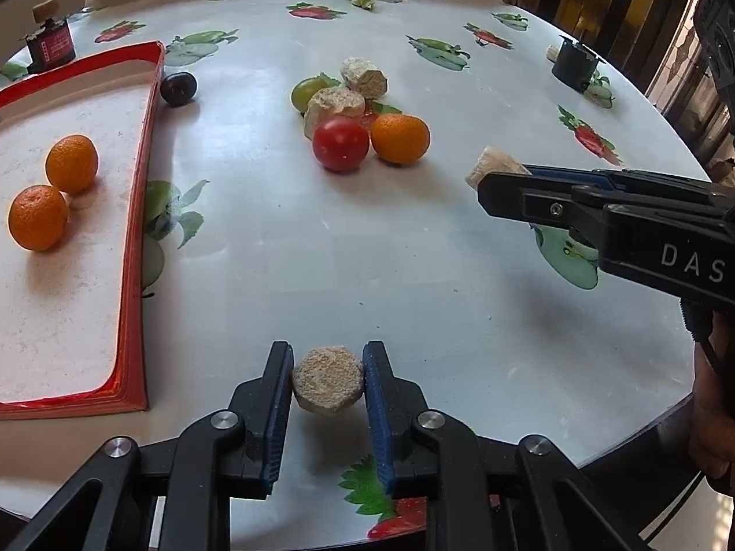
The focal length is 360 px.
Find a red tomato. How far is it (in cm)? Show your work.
Pixel: (339, 140)
Edge pixels: (312, 144), (369, 144)
Apparent size = 369 - 312 = 57 px
True size ~ 3.2 cm
Distance from the camera = focal length * true size / apparent size = 360 * 3.2 / 57 = 20.2 cm
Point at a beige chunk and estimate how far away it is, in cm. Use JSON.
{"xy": [329, 375], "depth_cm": 11.0}
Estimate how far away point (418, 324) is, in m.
0.154
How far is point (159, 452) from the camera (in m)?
0.070
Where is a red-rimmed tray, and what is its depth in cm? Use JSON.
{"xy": [50, 325], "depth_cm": 13.0}
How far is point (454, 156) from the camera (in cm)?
22.5
